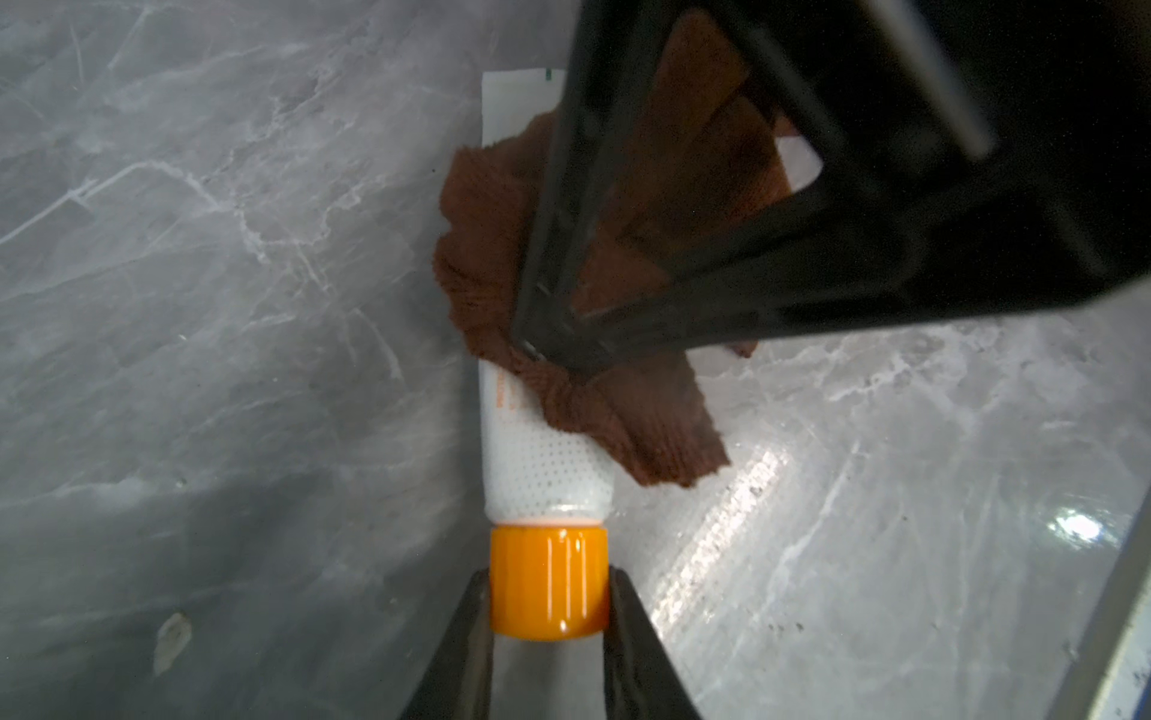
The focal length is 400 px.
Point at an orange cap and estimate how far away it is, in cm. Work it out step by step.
Pixel: (549, 563)
Edges: (491, 583), (608, 583)
Size in the image = 608 − 491 = 117 px
True size ≈ 2.6 cm
Distance from the camera = focal length × true size / size in the image = 400 × 2.6 / 117 = 8.9 cm
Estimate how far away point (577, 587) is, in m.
0.088
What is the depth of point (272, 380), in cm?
12.4
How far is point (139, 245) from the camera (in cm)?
13.3
